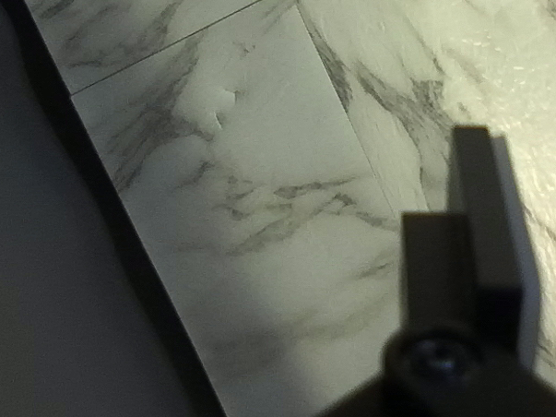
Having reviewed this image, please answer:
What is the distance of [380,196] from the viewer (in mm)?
576

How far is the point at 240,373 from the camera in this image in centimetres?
62.9

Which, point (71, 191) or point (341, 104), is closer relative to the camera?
point (341, 104)

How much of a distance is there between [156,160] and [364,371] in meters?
0.177

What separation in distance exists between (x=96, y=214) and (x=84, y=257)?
3.5 cm

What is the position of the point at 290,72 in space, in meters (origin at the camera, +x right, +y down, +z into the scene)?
(0.008, -0.077, 0.576)

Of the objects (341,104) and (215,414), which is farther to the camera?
(215,414)

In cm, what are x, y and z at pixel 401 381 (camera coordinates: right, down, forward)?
(1.3, 1.8, 10.4)

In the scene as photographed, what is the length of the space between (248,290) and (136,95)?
134 mm

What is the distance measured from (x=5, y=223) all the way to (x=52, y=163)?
0.067 metres

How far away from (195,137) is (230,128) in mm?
23

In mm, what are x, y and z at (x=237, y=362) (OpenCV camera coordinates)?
(-24, 94, 628)

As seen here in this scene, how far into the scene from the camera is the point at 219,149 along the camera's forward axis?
1.970ft

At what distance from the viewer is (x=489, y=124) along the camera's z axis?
0.545 meters

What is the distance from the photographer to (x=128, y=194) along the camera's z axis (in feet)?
2.054

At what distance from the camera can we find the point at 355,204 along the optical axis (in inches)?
22.87

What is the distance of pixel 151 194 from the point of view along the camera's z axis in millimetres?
621

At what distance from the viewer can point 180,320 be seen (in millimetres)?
632

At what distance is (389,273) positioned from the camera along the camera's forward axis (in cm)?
58.4

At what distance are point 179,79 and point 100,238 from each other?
11.2 centimetres
